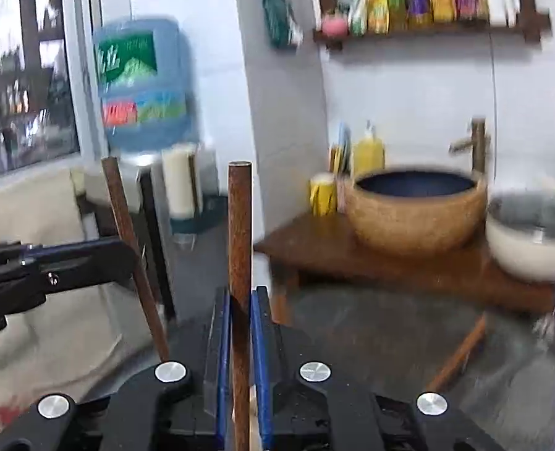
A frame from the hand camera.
Comparing how far pixel (180, 235) and pixel (532, 226) are from the camera, the nearer is pixel (532, 226).
Comparing how far pixel (547, 167) and pixel (133, 304) are from the camera, the nearer is pixel (547, 167).
Pixel (367, 83) has a depth from the camera of 1.175 meters.
The distance of pixel (283, 92) from pixel (133, 304) is about 0.820 meters.
A straight line from pixel (532, 226) to pixel (180, 235) would be 0.849 meters long.
